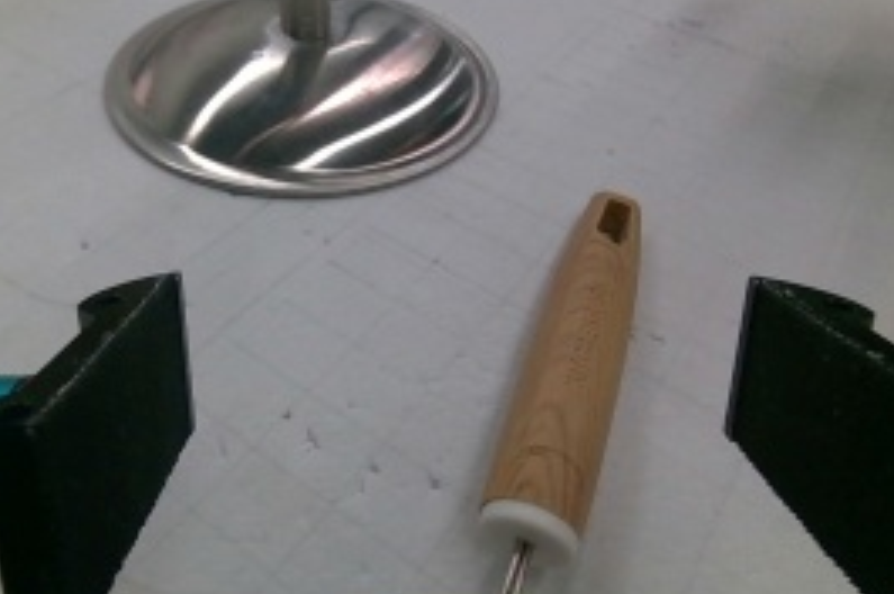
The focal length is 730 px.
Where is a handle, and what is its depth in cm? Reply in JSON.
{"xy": [538, 491], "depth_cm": 14.4}
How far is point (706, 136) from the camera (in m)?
0.274
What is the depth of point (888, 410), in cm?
7.2
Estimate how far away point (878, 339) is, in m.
0.079
